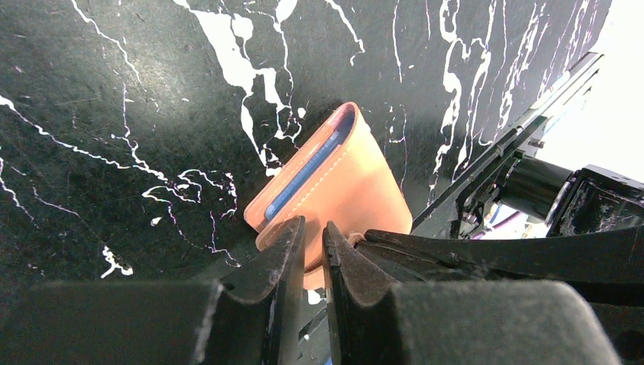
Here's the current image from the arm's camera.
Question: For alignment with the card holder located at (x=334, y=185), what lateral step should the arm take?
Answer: Right by 1.1 cm

